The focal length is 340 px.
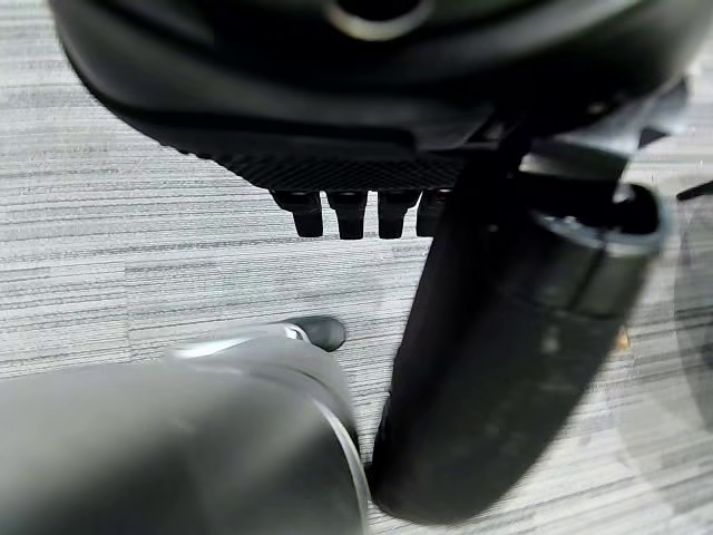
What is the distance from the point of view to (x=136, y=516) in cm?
9.1

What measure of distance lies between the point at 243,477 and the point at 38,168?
0.737 meters

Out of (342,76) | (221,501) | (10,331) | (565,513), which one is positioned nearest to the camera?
(342,76)

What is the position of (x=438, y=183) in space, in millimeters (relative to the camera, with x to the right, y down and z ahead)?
(15, -24, 82)

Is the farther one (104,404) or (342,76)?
(104,404)

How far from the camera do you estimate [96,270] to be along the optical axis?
556mm

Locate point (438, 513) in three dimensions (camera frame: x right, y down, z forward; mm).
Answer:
(16, 58, 84)

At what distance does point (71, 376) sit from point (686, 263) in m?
1.069

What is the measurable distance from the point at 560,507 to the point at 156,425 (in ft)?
2.516

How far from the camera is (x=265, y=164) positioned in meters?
0.075

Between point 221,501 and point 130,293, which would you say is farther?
point 130,293

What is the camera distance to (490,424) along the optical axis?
0.201 feet

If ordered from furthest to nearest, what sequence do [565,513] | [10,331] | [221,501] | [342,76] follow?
[565,513] > [10,331] > [221,501] > [342,76]

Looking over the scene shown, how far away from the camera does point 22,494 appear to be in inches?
3.52

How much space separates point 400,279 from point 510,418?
0.585m

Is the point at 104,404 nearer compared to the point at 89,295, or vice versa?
the point at 104,404

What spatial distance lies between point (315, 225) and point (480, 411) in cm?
10.9

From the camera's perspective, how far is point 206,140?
63mm

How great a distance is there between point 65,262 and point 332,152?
2.278ft

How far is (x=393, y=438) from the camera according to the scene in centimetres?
8.1

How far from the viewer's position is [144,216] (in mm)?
580

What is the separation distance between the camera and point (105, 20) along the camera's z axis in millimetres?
43

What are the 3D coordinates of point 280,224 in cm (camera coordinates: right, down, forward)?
(-17.4, -10.5, 62.1)
